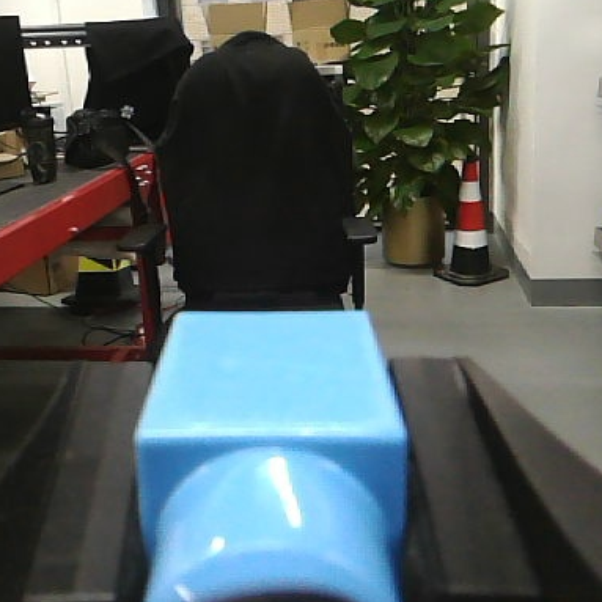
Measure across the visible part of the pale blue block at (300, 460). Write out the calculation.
Real size ≈ 2.9 cm
Opposite edges: (135, 460), (409, 460)
Size in the image = 409 − 135 = 274 px
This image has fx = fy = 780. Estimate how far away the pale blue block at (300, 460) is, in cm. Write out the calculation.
Depth = focal length × real size / size in the image = 780 × 2.9 / 274 = 8.3 cm
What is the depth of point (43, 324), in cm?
298.6
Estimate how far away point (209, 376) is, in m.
0.092
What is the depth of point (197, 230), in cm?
211.6
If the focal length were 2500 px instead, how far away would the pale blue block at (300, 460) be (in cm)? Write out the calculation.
Depth = focal length × real size / size in the image = 2500 × 2.9 / 274 = 26.5 cm
